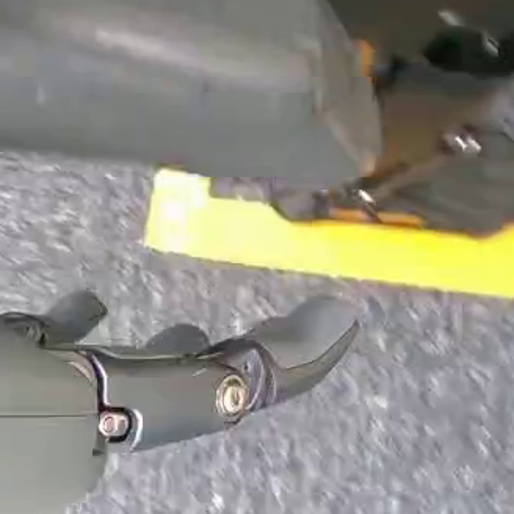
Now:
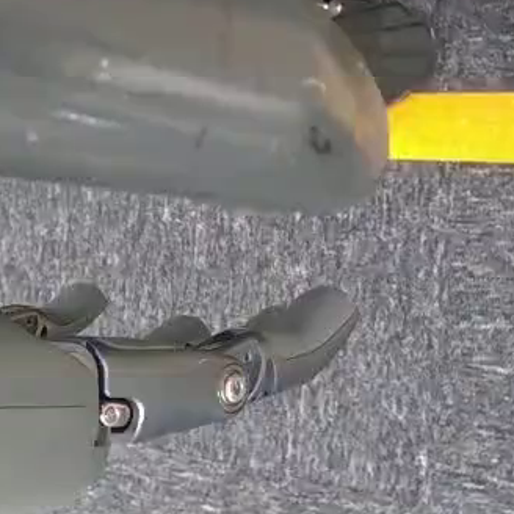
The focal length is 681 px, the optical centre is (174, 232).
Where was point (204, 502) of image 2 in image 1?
out of view
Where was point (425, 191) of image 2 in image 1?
out of view
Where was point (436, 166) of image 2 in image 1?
out of view
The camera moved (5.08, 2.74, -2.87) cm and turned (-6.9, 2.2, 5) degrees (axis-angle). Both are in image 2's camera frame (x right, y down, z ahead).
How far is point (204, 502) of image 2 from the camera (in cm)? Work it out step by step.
In image 1: out of view, so can't triangulate
Estimated depth: about 70.2 cm
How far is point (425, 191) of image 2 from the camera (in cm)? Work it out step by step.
In image 1: out of view, so can't triangulate
Estimated depth: about 62.3 cm
